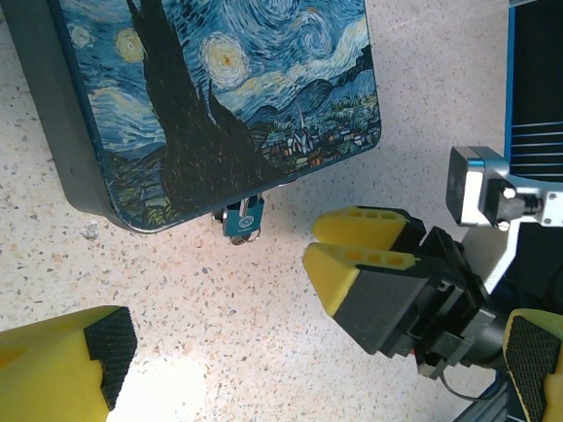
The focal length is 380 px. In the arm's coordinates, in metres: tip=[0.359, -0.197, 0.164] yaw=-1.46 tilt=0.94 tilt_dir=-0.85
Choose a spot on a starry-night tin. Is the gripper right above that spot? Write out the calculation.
Starry-night tin: pixel (224, 62)
Where the gripper would land: (99, 254)
Error right in the image ≈ 0.024 m
Error up in the image ≈ 0.089 m
Image right, in the arm's axes = (cos(yaw), sin(yaw)) = (cos(-1.46), sin(-1.46)) = (0.111, -0.994)
Image up, in the arm's axes = (-sin(yaw), cos(yaw)) = (0.994, 0.111)
Move = error right × image right + error up × image up = 0.024 × (0.111, -0.994) + 0.089 × (0.994, 0.111) = (0.091, -0.014) m
Target = tip + move = (0.359, -0.197) + (0.091, -0.014) = (0.450, -0.211) m
Length of the move = √(0.091² + (-0.014)²) = 0.092 m
Lined up (within 0.02 m)? 0.092 ≥ 0.02, so no
